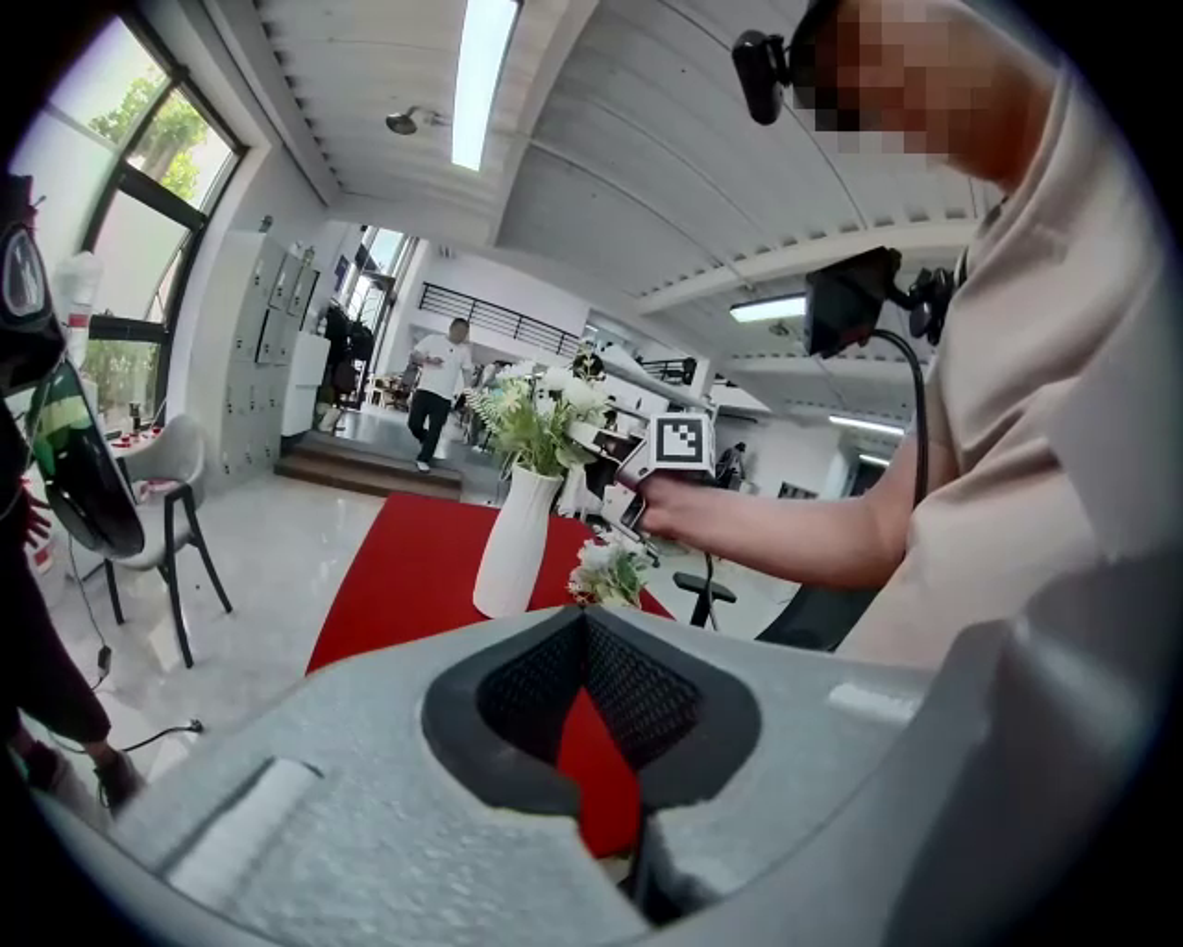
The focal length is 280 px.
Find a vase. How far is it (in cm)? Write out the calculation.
Position in the image: (511, 546)
Edge pixels: (491, 536), (544, 551)
Size in pixels = √((544 - 491)² + (551 - 536)²) = 55 px
Actual size ≈ 8.0 cm
Depth = focal length · actual size / size in pixels = 280 · 8.0 / 55 = 40.7 cm
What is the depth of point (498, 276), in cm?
708.4
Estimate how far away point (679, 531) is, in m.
0.306
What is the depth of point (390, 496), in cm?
68.3
